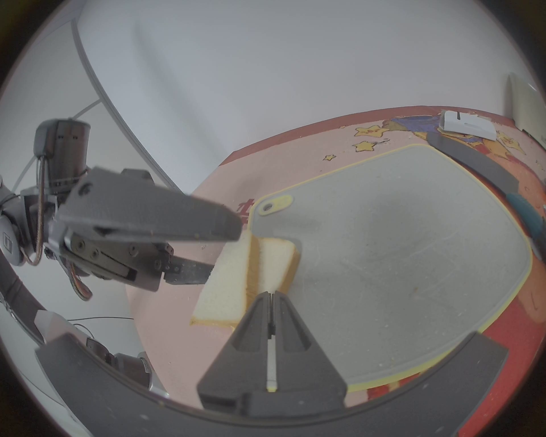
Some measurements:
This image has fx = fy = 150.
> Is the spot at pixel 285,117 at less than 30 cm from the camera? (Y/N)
N
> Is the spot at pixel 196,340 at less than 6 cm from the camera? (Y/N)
N
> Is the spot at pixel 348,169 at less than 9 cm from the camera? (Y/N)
N
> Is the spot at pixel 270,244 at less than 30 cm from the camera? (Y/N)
Y
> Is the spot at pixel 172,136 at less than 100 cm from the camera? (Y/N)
Y
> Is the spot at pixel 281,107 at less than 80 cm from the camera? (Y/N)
Y
